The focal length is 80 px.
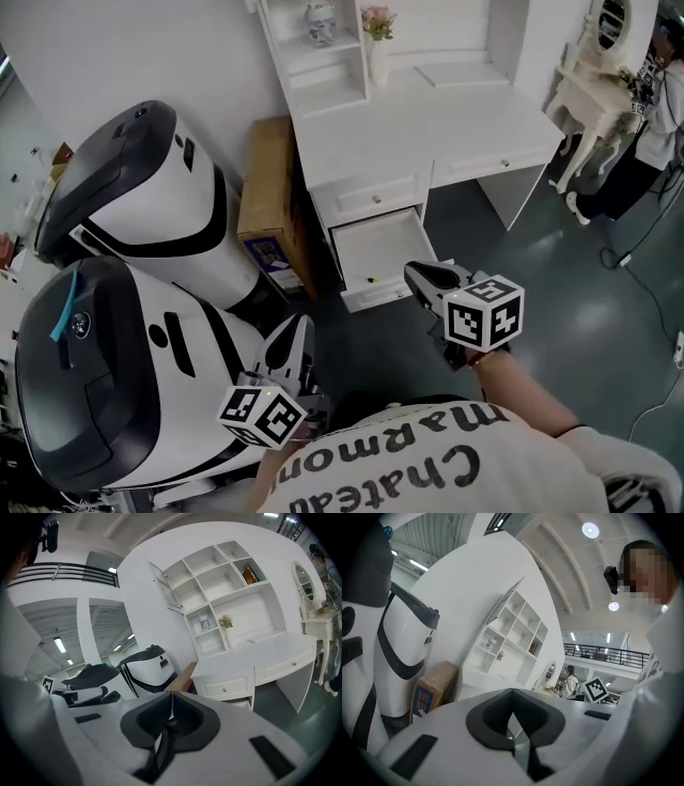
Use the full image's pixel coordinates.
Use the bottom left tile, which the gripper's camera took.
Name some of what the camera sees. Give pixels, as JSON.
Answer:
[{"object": "drawer", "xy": [241, 701]}]

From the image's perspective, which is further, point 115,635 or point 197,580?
point 115,635

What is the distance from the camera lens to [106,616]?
77.92 inches

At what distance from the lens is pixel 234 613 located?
73.0 centimetres

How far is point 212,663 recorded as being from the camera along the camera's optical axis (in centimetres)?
59.5

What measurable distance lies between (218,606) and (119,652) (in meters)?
6.608

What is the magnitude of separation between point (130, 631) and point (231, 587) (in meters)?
4.130

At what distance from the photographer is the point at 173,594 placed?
0.723m

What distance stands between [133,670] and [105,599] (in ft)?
5.311

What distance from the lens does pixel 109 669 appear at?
0.471 m

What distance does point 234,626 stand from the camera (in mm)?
763

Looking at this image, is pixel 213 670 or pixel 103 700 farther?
pixel 213 670

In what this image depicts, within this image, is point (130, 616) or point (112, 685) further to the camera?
point (130, 616)

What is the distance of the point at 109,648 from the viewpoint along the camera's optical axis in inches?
183.72

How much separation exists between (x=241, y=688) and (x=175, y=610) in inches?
28.57

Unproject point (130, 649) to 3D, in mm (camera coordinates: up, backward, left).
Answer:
(61, -4891, 2691)

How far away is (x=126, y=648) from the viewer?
501.4 cm

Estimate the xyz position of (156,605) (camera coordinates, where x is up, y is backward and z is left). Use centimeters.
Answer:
(71.8, -116.7, 25.1)
